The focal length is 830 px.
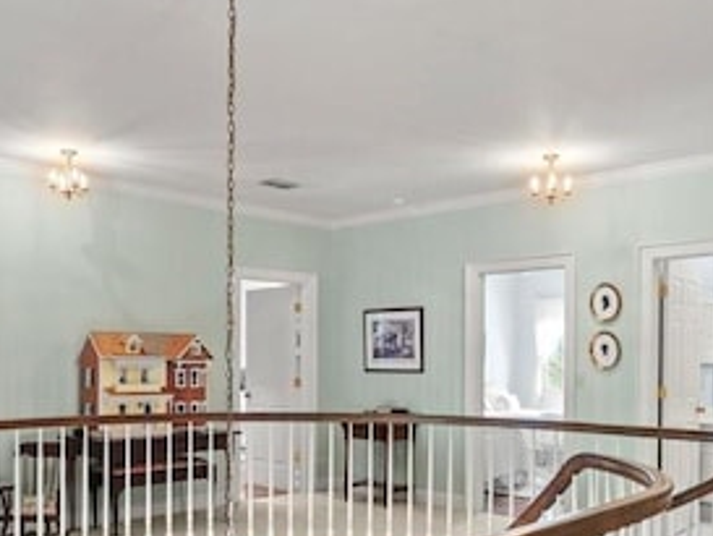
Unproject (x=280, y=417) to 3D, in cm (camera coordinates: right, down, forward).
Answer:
(-52, 103, 556)

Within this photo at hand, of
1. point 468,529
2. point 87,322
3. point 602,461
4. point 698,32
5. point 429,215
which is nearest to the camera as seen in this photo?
point 602,461

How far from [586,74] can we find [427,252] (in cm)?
345

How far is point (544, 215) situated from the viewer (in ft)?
22.0

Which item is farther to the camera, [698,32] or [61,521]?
[61,521]

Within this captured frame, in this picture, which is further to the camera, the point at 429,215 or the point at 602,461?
the point at 429,215

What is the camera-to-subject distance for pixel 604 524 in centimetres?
187

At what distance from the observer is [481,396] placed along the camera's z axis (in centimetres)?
713

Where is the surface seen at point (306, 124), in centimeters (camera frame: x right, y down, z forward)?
(-30, -85, 517)

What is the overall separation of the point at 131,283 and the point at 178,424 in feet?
5.45

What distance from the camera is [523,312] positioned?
9.93 metres

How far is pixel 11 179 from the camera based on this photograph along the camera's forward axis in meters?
6.09

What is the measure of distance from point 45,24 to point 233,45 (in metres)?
0.80

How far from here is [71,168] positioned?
19.0 feet

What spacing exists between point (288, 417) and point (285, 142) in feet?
6.00

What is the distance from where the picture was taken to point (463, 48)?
392 centimetres

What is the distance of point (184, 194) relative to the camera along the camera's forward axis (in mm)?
7101

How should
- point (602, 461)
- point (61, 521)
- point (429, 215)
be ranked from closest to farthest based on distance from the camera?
point (602, 461) < point (61, 521) < point (429, 215)

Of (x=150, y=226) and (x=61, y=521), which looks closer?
(x=61, y=521)

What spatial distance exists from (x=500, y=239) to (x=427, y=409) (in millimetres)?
1665

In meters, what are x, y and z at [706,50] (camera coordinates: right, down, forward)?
(1.60, -0.97, 3.94)

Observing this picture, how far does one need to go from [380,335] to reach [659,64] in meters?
4.24

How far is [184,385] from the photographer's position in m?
6.42
